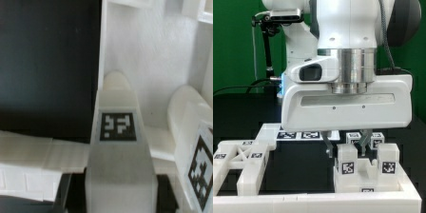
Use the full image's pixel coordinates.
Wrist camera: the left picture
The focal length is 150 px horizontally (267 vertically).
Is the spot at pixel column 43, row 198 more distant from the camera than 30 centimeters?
no
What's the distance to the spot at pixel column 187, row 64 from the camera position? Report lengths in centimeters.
14.4 centimeters
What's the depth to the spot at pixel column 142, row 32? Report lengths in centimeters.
13.8 centimeters
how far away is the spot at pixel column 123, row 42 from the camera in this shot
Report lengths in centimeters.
14.0 centimeters
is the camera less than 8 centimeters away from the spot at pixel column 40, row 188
no
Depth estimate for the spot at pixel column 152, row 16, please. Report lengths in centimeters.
13.4 centimeters
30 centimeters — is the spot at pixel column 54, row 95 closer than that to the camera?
yes
